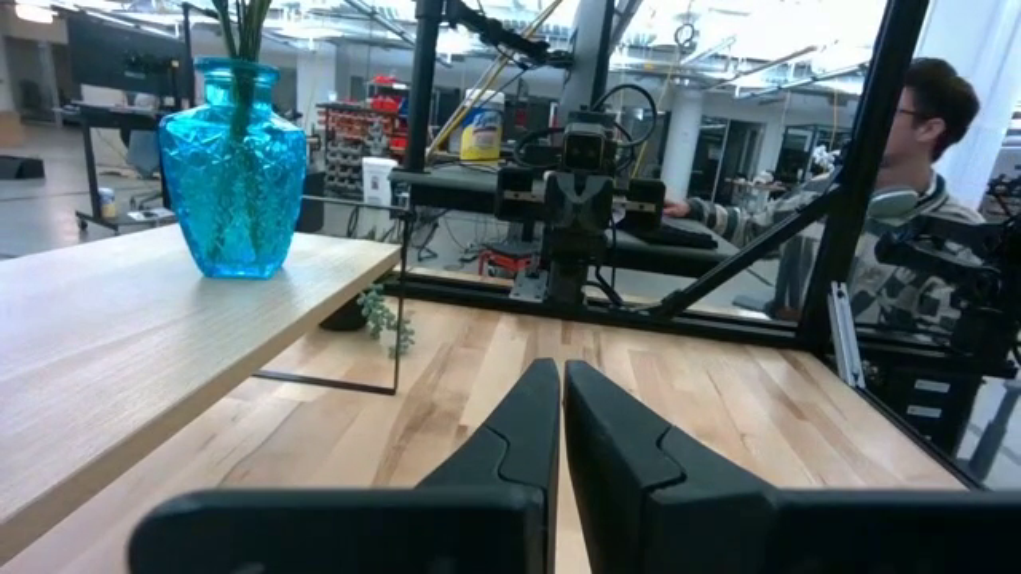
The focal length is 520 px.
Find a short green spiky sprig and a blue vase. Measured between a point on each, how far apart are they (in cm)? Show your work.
Short green spiky sprig: pixel (377, 313), depth ~ 61.6 cm
Blue vase: pixel (232, 149), depth ~ 29.8 cm
Offset across the image ~ 10.9 cm
Depth offset = 61.6 - 29.8 = 31.8 cm
Straight-line distance = sqrt(offset across the image**2 + depth offset**2) = sqrt(10.9**2 + 31.8**2) = 33.6 cm
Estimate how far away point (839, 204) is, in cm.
66.4
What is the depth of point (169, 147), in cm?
29.6
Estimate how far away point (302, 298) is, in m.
0.298
